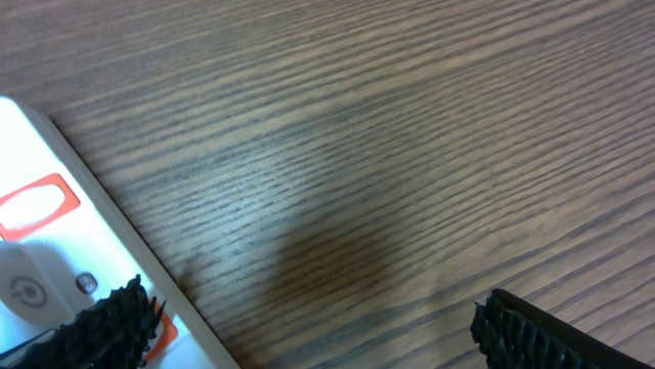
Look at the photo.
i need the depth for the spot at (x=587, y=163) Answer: 15.4 cm.
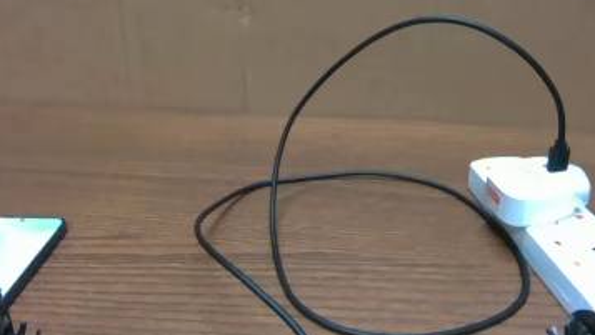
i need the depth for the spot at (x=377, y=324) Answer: 34.7 cm.
